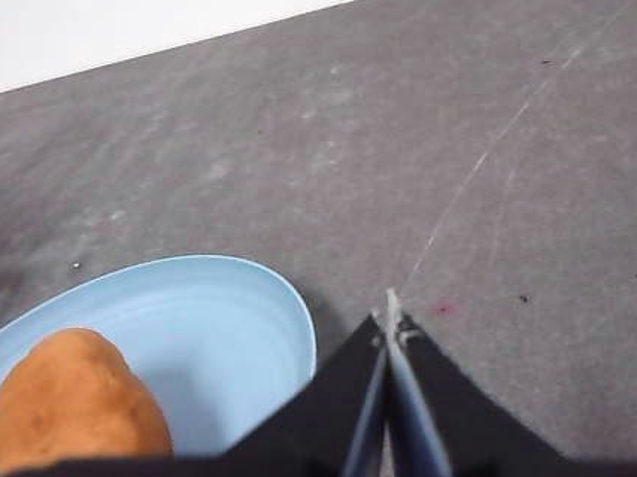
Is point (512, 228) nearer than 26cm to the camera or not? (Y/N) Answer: N
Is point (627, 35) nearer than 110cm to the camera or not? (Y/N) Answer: Y
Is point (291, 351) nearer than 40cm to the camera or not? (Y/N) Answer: Y
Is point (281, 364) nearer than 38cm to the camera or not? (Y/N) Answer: Y
